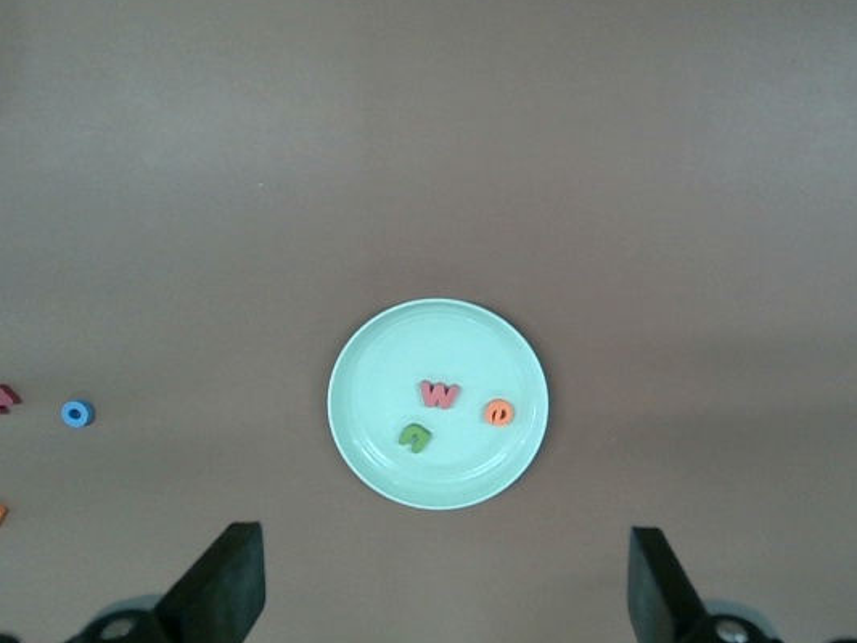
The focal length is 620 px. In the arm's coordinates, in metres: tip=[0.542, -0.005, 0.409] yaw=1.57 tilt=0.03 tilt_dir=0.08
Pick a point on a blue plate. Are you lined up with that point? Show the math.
Blue plate: at (444, 343)
Spot straight below the gripper: (475, 318)
Offset right in the picture ~ -0.028 m
Offset up in the picture ~ -0.025 m
Picture right, in the arm's axes = (cos(yaw), sin(yaw)) = (cos(1.57), sin(1.57)) = (0.001, 1.000)
Picture up, in the arm's axes = (-sin(yaw), cos(yaw)) = (-1.000, 0.001)
Move = offset right * picture right + offset up * picture up = -0.028 * (0.001, 1.000) + (-0.025) * (-1.000, 0.001) = (0.025, -0.028) m
Goal = tip + move = (0.542, -0.005) + (0.025, -0.028) = (0.567, -0.033) m
Distance to move = sqrt(0.025**2 + (-0.028)**2) = 0.038 m
Lined up (within 0.02 m)? 0.038 >= 0.02, so no
